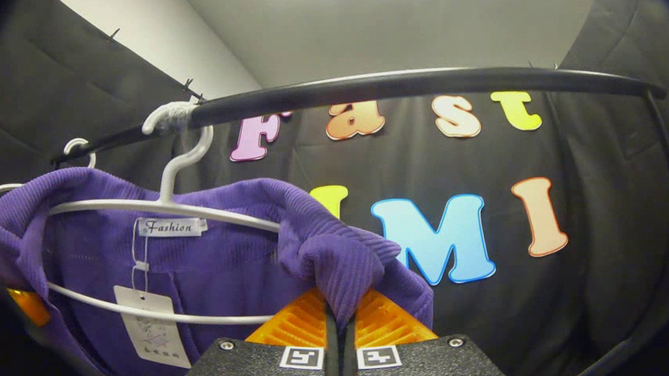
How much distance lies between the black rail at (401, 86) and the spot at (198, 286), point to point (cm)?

Just about 19.7 cm.

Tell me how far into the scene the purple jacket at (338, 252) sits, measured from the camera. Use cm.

11.8 cm, roughly.

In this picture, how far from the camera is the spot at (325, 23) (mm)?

Looks like 1755 mm.

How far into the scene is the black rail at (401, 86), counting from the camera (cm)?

It's about 12.0 cm away.

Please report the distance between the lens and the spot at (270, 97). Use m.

About 0.139 m.

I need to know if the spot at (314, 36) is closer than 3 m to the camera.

yes

